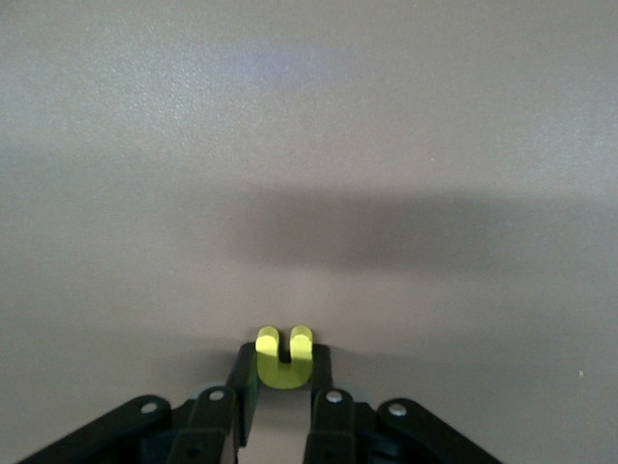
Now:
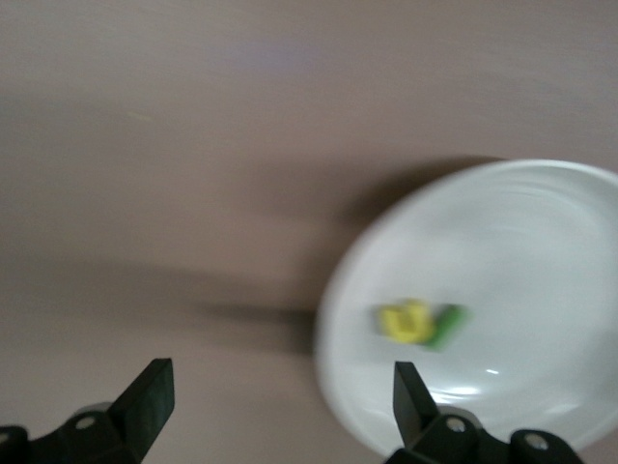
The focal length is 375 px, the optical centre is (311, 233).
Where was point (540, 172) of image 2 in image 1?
out of view
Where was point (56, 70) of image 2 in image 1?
[501, 331]
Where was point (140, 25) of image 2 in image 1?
[606, 281]
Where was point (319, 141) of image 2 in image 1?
out of view
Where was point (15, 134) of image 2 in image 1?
[437, 398]
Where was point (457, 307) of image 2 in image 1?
out of view
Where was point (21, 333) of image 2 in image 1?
out of view
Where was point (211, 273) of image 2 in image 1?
out of view
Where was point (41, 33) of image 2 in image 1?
[494, 296]
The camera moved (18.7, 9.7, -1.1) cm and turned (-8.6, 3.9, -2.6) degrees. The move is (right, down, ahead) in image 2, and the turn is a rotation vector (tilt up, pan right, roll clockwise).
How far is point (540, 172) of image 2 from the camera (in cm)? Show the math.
In image 1: out of view, so can't triangulate
Estimated depth ≈ 18.3 cm
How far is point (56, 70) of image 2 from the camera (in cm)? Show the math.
In image 1: (501, 331)
Lens distortion: small
Corrected for the turn = (501, 331) rotated by (8.6, -3.9, 2.6) degrees = (462, 278)
Disparity in x = 462 − 56 = 406 px
Pixels from centre = 462 − 311 = 151 px
Depth = (focal length × move right − pixels from centre × move ahead) ÷ disparity = (375 × 18.7 − 151 × (-1.1)) ÷ 406 = (7012.5 − (-166.1)) ÷ 406 = 7178.6 ÷ 406 = 17.7 cm
